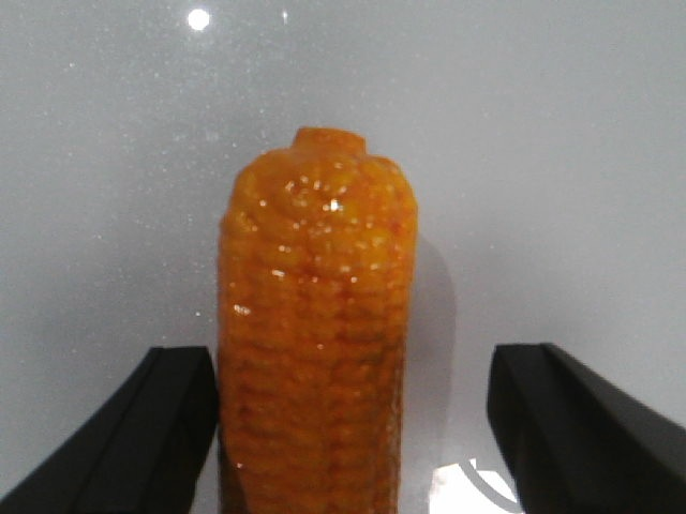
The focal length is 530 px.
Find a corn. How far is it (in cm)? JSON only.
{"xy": [315, 262], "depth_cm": 10.4}
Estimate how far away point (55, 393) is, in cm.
15.2
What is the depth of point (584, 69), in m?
0.151
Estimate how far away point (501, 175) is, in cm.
15.0
